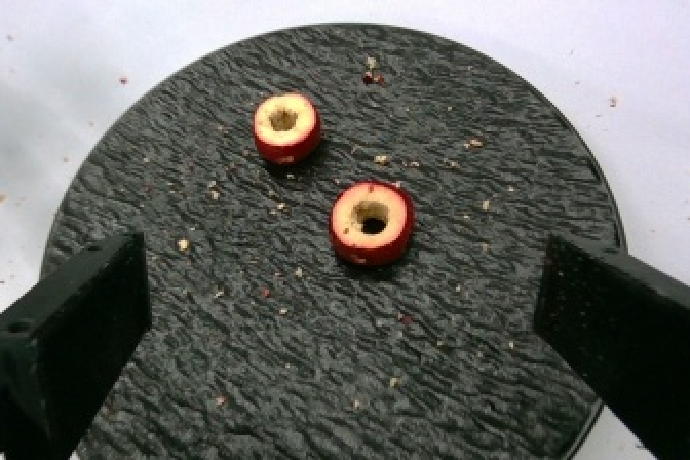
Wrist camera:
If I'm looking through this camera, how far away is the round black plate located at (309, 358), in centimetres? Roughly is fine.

Approximately 15 centimetres.

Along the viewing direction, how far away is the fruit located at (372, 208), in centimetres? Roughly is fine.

I'd say 16 centimetres.

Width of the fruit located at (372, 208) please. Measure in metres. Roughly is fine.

My estimate is 0.03 metres.

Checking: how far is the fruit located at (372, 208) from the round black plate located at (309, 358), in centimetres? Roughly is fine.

The distance is about 6 centimetres.

